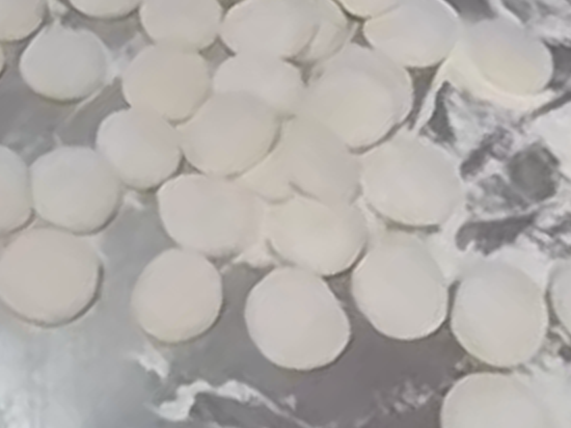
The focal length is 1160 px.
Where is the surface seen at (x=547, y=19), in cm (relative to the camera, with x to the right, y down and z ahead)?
(12.4, -9.5, 59.1)

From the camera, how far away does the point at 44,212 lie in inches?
18.97

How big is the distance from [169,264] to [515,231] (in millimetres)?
152

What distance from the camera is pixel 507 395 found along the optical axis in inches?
19.15

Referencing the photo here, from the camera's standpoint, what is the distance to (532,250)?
1.717ft

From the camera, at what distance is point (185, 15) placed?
1.787 feet

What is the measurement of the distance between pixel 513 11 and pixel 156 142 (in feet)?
0.647

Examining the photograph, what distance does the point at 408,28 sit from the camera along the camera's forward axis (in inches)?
22.24

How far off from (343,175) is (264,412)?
0.370ft

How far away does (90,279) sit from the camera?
472 millimetres

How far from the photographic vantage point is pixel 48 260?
473 millimetres

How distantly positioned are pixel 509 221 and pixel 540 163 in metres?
0.036

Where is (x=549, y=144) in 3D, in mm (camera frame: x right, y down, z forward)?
(115, -32, 552)

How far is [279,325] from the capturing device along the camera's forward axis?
1.557 ft

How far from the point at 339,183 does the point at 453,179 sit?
0.174 ft

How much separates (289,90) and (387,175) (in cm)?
5.8

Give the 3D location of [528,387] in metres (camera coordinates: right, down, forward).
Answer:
(0.092, 0.067, 0.490)

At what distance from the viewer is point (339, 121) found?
0.530 meters
